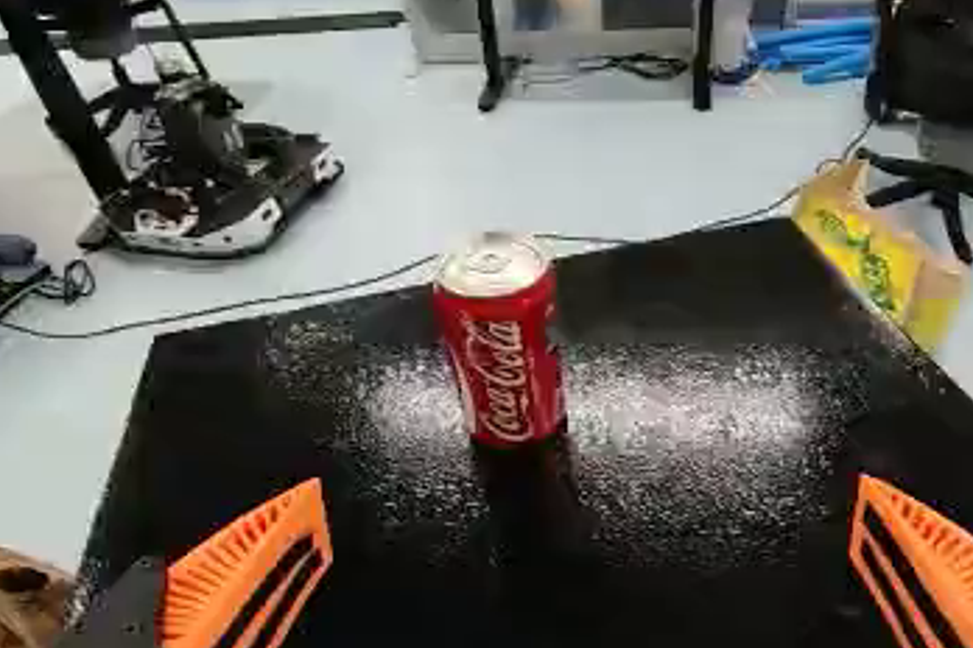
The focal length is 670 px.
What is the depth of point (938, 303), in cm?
140.2
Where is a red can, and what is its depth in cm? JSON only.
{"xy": [496, 280], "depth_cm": 29.7}
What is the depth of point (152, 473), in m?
0.350
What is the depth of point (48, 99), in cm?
181.7
